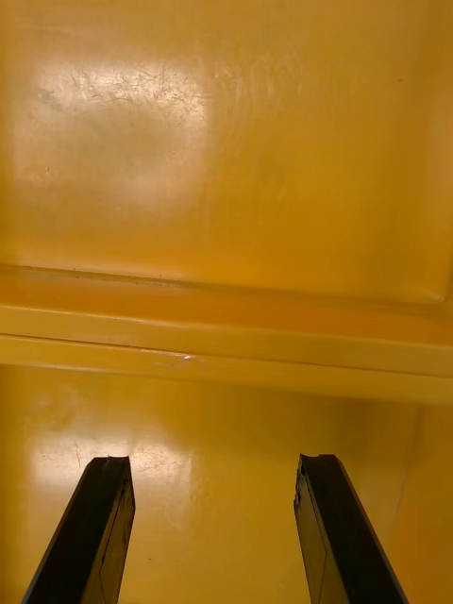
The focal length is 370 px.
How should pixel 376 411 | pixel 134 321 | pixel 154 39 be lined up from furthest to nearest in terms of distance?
pixel 376 411 > pixel 154 39 > pixel 134 321

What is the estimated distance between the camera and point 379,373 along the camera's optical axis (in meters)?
0.17

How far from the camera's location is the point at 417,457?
24.5 centimetres

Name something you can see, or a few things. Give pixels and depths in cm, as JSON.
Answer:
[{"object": "bare bin floor", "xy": [227, 510], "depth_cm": 27.0}]

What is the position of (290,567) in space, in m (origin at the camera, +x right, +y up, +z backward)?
(0.056, -0.210, -0.280)

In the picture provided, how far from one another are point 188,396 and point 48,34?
23.1 cm

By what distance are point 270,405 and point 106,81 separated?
223 mm

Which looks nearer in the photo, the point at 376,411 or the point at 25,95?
the point at 25,95

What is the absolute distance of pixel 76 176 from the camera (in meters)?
0.22

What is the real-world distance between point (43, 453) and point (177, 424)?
0.331 feet

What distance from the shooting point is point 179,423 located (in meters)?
0.26

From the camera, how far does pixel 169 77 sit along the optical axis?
206mm

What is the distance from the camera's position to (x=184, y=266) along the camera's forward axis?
23.0 cm

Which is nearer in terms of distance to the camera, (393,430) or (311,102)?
(311,102)

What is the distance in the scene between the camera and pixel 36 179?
221 mm

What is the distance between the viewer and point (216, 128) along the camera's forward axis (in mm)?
211

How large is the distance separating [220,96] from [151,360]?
0.490ft

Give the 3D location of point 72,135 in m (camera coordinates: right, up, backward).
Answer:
(-0.085, 0.092, -0.215)
